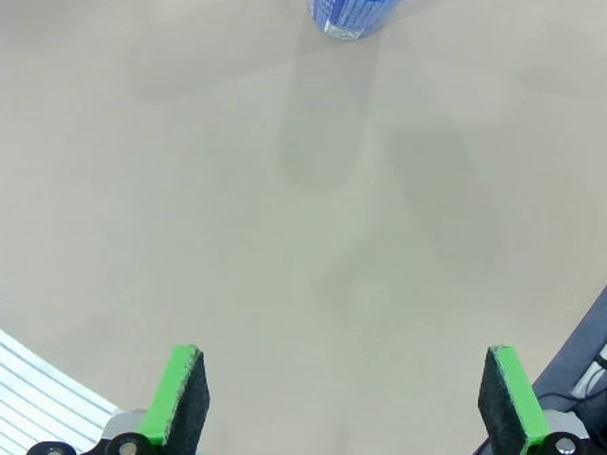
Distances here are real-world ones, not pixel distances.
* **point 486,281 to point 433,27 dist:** 193 millimetres
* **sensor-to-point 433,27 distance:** 316 millimetres
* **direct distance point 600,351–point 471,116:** 1382 millimetres
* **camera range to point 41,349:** 376 millimetres
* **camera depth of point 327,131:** 334 millimetres
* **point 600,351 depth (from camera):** 1336 millimetres
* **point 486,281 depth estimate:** 359 millimetres
